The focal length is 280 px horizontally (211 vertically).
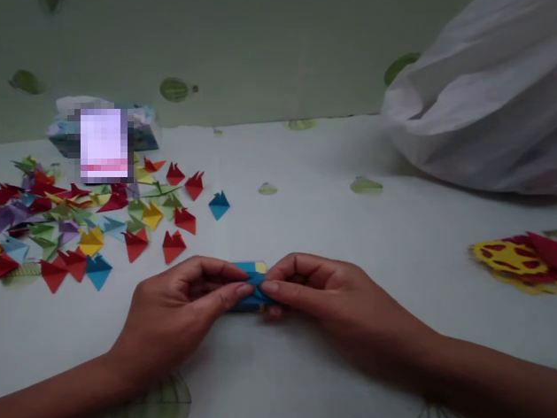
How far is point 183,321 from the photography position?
16.4 centimetres

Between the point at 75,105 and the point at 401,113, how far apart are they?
0.493m

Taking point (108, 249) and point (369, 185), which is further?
point (369, 185)

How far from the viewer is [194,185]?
39.3 cm

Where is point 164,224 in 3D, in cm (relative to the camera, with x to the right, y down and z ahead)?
(-14.6, 2.5, 33.4)

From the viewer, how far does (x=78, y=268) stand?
0.264m

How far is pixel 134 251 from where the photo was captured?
29.8 centimetres

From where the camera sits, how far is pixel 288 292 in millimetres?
203

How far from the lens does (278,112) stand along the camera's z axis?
0.607m

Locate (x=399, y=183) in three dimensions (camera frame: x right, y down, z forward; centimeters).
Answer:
(16.2, -4.3, 44.6)

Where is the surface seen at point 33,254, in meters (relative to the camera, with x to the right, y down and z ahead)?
(-0.301, 0.070, 0.278)

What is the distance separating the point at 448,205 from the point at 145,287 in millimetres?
390

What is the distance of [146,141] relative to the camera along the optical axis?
18.51 inches

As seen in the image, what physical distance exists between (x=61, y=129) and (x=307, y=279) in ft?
1.603

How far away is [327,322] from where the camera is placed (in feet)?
0.614

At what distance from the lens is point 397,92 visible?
0.369 metres

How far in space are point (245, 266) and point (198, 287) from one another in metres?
0.077

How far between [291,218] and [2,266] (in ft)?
1.182

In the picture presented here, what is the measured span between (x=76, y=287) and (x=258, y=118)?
0.516 meters
